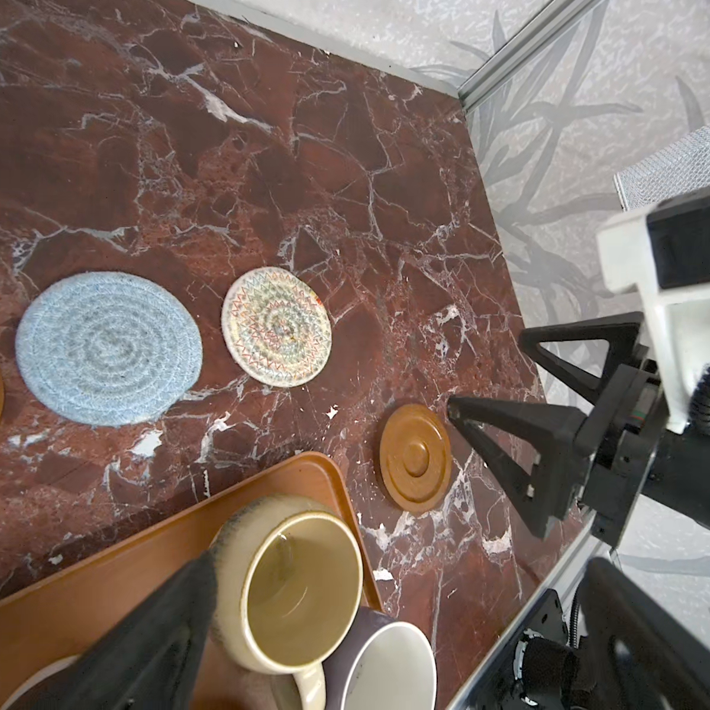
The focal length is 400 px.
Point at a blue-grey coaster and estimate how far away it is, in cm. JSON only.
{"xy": [109, 338], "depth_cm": 28.2}
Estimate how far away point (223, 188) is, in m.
0.366
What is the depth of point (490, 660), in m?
0.466
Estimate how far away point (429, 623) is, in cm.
42.2
